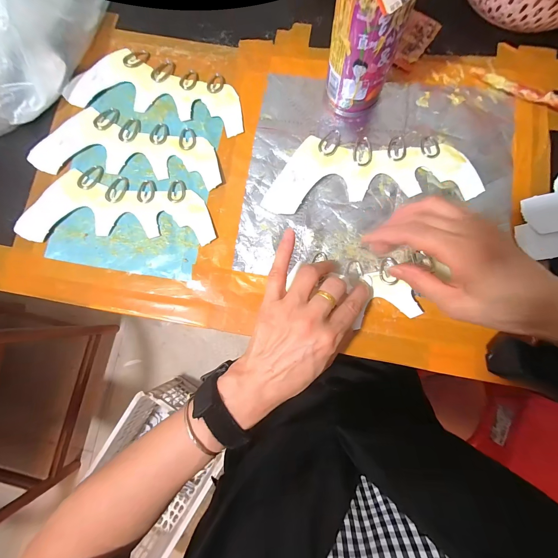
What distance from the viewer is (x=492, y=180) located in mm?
290

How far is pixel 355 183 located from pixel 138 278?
262mm

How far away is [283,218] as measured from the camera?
297 millimetres

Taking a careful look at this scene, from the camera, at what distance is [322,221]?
11.67 inches

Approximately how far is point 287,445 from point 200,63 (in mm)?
458

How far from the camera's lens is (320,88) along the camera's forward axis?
319 mm

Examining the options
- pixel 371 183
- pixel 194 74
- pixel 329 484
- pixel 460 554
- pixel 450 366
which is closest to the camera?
pixel 460 554

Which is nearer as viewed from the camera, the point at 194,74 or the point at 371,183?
the point at 371,183

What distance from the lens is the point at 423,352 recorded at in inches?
10.91

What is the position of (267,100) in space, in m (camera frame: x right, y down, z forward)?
(-0.014, -0.210, 0.317)

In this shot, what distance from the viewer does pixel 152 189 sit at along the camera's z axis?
1.017 feet

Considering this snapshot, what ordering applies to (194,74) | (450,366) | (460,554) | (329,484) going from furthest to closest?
(194,74) → (450,366) → (329,484) → (460,554)

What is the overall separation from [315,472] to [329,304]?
0.467ft

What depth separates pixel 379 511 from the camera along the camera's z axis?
0.626 ft

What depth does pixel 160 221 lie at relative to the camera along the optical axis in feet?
1.00

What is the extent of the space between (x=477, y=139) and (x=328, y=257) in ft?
0.68

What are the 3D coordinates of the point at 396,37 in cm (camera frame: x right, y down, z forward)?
(10.1, -20.8, 23.3)

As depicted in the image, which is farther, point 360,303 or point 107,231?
point 107,231

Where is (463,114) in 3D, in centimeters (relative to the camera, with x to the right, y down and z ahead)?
(20.4, -18.1, 29.7)

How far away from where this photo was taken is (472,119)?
0.30 meters

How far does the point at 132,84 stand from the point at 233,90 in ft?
0.41

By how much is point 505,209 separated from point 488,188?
0.03 m

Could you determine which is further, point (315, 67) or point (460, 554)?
point (315, 67)
